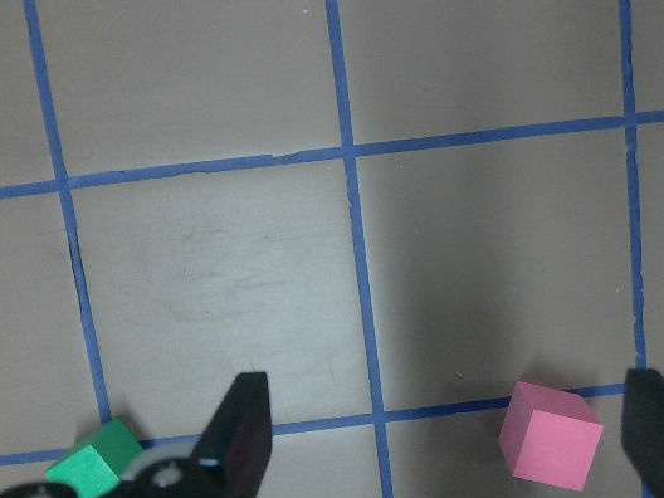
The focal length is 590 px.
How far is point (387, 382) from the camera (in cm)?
52.4
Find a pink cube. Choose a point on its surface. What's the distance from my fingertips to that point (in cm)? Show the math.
Where the fingertips would meet: at (446, 382), depth ~ 15.9 cm
Pink cube: at (551, 430), depth ~ 47.3 cm
Forward = object depth - fingertip depth = 47.3 - 15.9 = 31.4 cm
Right of the fingertips ~ 10.7 cm
Down from the fingertips ~ 11.5 cm
Straight-line distance = sqrt(forward**2 + right**2 + down**2) = sqrt(31.4**2 + 10.7**2 + 11.5**2) = 35.1 cm
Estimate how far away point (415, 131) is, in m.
0.493
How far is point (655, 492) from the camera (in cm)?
12.6
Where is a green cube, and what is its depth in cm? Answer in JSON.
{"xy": [93, 467], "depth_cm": 47.3}
